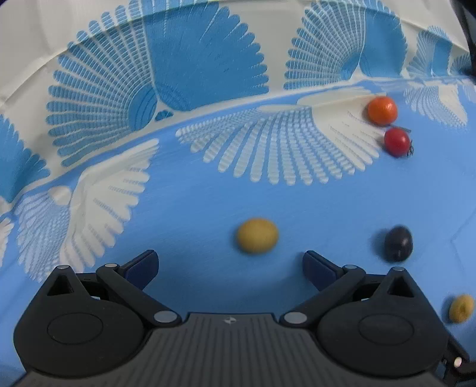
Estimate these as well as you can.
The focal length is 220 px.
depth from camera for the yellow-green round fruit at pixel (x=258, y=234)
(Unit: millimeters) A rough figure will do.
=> 147
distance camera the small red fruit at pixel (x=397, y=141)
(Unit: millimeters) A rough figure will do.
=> 178
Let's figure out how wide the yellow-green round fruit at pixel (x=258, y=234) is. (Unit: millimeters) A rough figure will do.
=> 29
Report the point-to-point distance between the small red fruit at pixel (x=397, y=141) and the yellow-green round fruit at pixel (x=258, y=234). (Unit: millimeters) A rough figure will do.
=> 179
